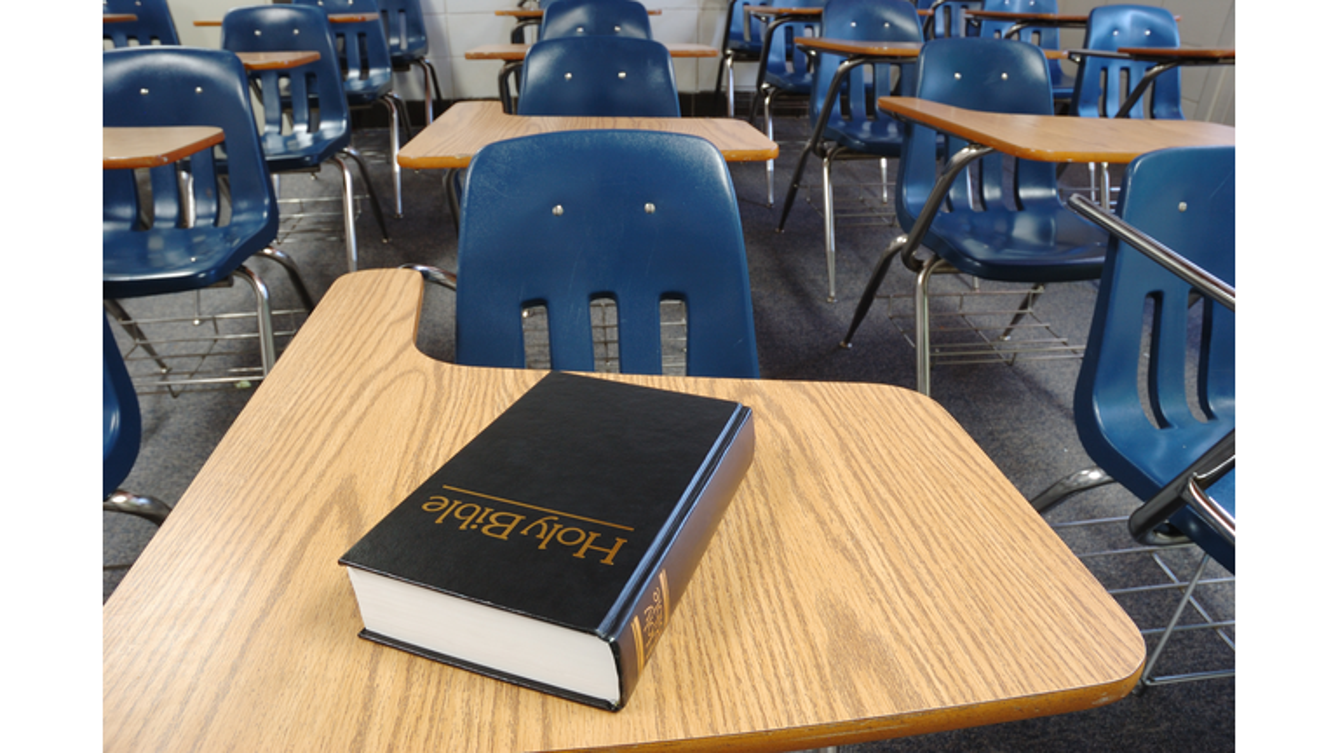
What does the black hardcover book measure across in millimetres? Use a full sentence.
In reality, the black hardcover book is 150 millimetres wide.

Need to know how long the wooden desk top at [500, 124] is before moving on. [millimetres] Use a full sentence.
Taking its longest dimension, the wooden desk top at [500, 124] measures about 670 millimetres.

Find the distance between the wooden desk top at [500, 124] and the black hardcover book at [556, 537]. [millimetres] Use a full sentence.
A straight line from the wooden desk top at [500, 124] to the black hardcover book at [556, 537] would be 1323 millimetres long.

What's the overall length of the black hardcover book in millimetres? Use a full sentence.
From one end to the other, the black hardcover book is roughly 225 millimetres.

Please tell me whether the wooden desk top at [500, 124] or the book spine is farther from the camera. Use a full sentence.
Of the two, the wooden desk top at [500, 124] and the book spine, the farther is the wooden desk top.

